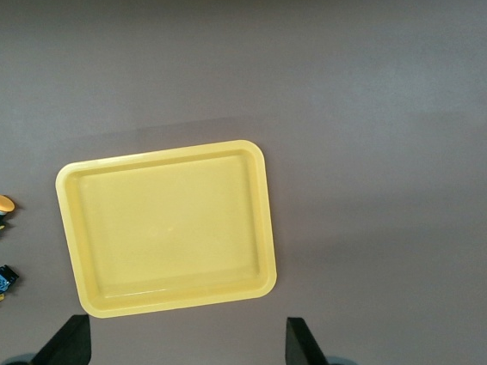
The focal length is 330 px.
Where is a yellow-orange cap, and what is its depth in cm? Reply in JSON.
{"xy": [0, 202], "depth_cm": 53.8}
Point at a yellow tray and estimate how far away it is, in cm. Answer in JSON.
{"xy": [169, 227], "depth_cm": 57.0}
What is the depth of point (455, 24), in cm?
52.9
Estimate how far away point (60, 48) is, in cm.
52.3
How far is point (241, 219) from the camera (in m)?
0.57
